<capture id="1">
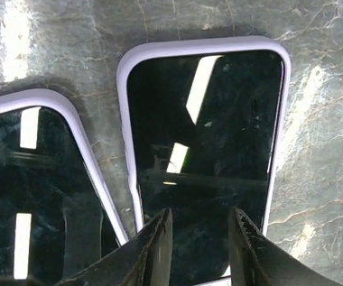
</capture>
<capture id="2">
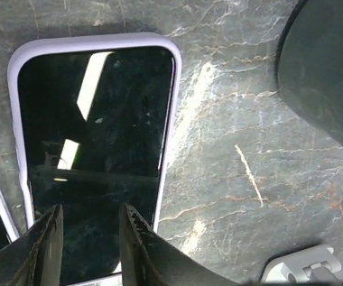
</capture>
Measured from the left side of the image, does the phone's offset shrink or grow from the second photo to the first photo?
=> grow
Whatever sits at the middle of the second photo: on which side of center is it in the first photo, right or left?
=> right
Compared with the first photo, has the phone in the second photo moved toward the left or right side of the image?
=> left
